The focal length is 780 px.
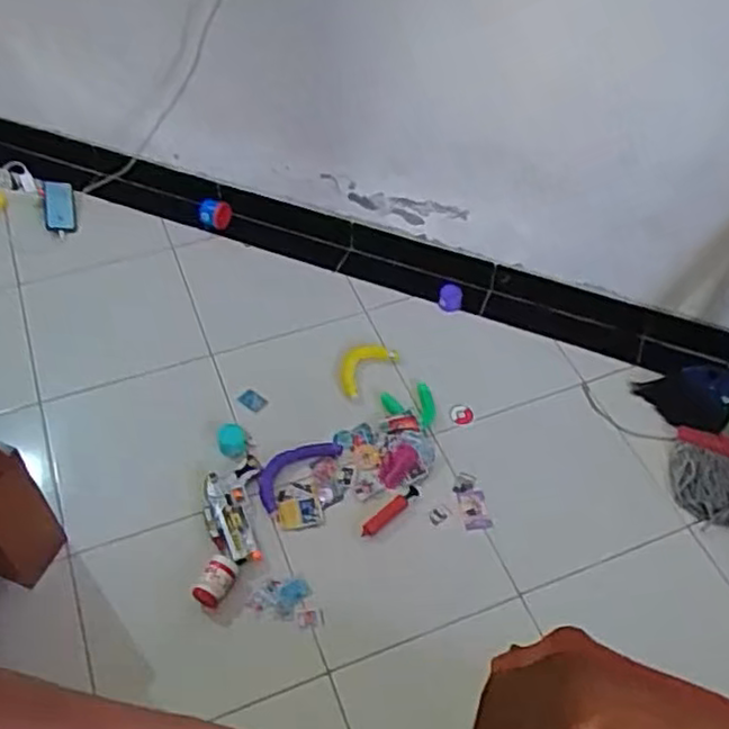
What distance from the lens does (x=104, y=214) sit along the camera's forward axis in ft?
6.881

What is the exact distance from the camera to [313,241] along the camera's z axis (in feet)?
6.679

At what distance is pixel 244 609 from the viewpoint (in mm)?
1470

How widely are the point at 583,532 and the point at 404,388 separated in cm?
48.5

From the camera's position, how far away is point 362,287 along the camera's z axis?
1.998 meters

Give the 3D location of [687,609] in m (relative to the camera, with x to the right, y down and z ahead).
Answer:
(0.628, 0.475, 1.512)

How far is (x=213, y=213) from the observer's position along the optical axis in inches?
82.23

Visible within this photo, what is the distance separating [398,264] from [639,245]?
59.2 cm

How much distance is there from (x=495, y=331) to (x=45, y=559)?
1130 millimetres

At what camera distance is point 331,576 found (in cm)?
154.1

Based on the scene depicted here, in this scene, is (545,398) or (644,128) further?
(545,398)

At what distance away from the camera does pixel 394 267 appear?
2024mm

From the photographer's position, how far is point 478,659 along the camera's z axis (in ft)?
4.644

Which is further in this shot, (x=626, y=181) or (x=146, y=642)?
(x=626, y=181)

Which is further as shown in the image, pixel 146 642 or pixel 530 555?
pixel 530 555

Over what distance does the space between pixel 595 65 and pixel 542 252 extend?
0.604m

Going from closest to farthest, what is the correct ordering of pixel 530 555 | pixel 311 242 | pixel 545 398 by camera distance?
1. pixel 530 555
2. pixel 545 398
3. pixel 311 242

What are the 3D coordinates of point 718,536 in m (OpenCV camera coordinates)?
(0.721, 0.350, 1.586)

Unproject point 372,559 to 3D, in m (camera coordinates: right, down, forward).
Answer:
(0.017, 0.392, 1.564)

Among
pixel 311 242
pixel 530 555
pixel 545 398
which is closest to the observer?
pixel 530 555

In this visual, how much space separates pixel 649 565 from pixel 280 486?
764mm

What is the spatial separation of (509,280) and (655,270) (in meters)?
0.346

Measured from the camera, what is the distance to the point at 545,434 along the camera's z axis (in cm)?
176.6
